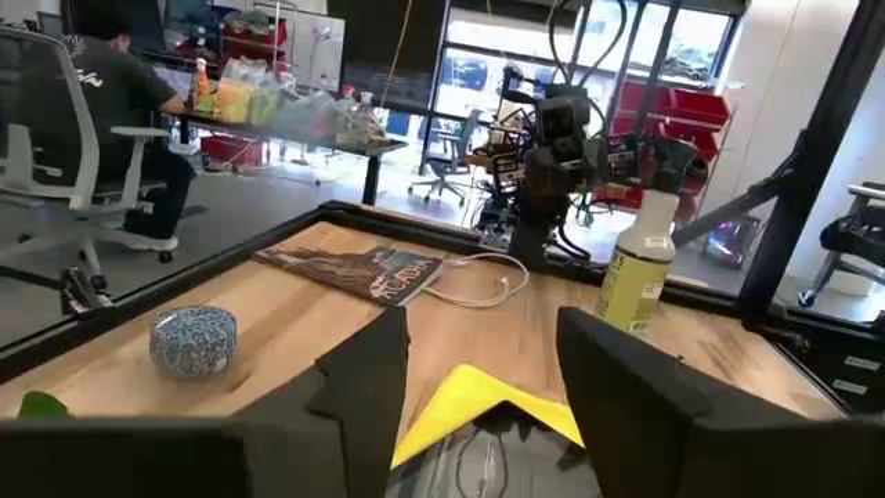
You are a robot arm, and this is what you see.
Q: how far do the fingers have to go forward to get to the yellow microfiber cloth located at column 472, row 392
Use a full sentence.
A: To be level with the yellow microfiber cloth located at column 472, row 392, the gripper must still advance 24.0 cm.
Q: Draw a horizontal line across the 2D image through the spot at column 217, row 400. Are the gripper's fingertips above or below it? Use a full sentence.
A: The gripper's fingertips appear above the spot at column 217, row 400 in the 2D image.
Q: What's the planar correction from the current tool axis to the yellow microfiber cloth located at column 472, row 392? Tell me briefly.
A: You'd move 1.2 cm to the right and 19.9 cm down.
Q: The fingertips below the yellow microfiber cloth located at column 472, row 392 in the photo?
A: No.
